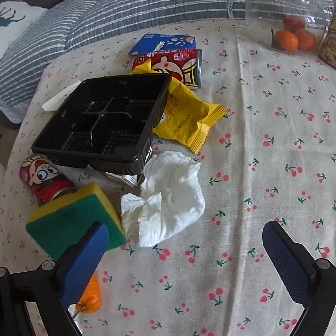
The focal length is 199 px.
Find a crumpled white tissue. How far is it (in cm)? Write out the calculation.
Location: (168, 199)
Edges: (133, 244), (195, 161)
Size in pixels = √((195 - 133)² + (244 - 161)²) = 104 px
True size ≈ 9.8 cm
Distance = focal length × true size / size in pixels = 199 × 9.8 / 104 = 18.8 cm
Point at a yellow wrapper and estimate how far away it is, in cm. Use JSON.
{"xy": [188, 118], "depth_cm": 19.9}
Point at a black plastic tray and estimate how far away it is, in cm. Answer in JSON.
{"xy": [102, 121], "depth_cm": 16.9}
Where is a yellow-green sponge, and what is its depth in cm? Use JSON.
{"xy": [71, 219], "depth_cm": 13.8}
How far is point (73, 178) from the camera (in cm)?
22.0
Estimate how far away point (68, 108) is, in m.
0.18
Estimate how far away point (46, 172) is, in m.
0.18
